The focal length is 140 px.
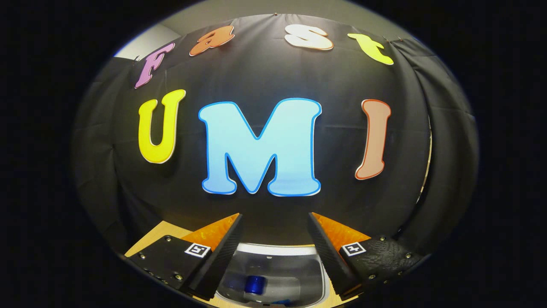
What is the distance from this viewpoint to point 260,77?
33.2 cm

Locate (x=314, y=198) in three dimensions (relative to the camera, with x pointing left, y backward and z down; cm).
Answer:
(-12.3, -39.2, 14.0)

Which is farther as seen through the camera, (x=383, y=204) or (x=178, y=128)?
(x=383, y=204)

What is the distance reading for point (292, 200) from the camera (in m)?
0.390

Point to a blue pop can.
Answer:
[254,284]

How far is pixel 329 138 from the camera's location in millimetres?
351

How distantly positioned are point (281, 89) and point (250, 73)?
117 millimetres

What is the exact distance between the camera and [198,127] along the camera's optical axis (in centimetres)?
36.3

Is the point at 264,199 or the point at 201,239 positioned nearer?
the point at 201,239

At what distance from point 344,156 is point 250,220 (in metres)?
0.380

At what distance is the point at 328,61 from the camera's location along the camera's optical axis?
0.307m

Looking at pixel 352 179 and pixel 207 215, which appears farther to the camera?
pixel 207 215

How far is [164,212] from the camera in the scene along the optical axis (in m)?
0.461

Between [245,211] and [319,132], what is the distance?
35.1 centimetres

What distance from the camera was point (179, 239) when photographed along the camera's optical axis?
6.4cm

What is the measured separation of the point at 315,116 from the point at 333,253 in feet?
1.132

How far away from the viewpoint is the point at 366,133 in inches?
13.52

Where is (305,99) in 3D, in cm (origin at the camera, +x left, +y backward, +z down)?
(-8.5, -33.3, -17.8)

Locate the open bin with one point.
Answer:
(273,273)
